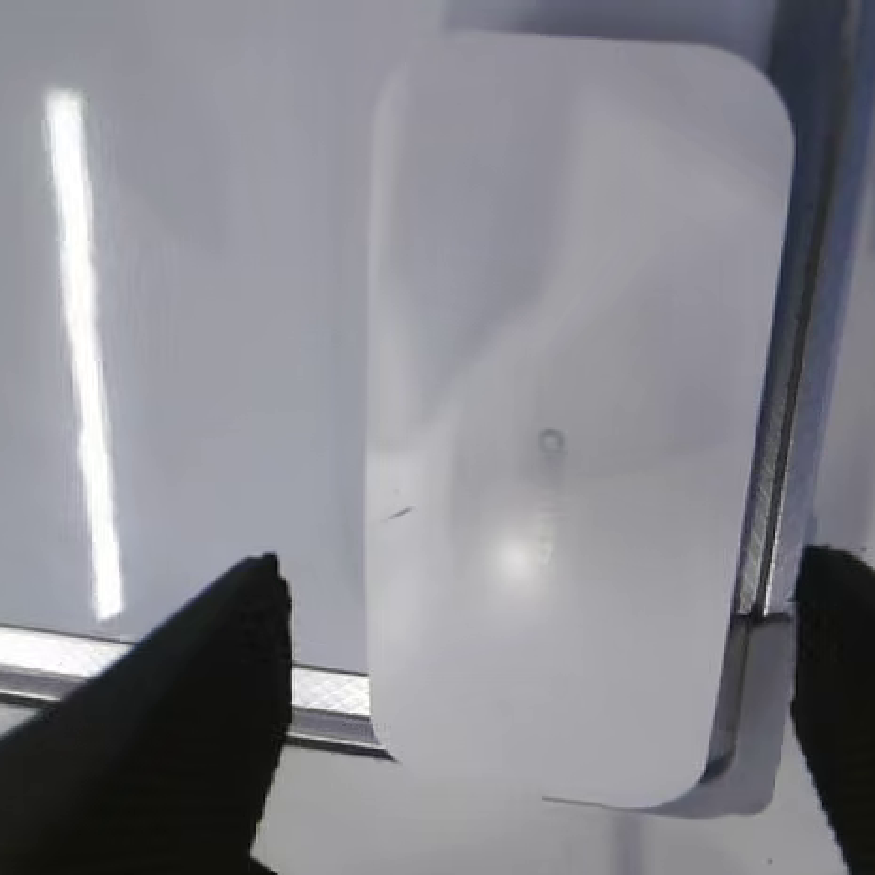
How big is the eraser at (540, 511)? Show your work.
Physical size: about 12.6 cm
Endpoints: (509, 786), (595, 40)
Size in pixels = sqrt((595 - 509)^2 + (786 - 40)^2) = 751 px
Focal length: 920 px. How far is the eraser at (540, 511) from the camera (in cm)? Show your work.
Depth = focal length * physical size / size in pixels = 920 * 12.6 / 751 = 15.4 cm
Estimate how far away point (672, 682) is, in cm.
15.5
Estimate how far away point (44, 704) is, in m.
0.21
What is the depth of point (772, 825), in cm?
21.2
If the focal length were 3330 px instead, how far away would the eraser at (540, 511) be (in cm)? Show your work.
Depth = focal length * physical size / size in pixels = 3330 * 12.6 / 751 = 55.9 cm
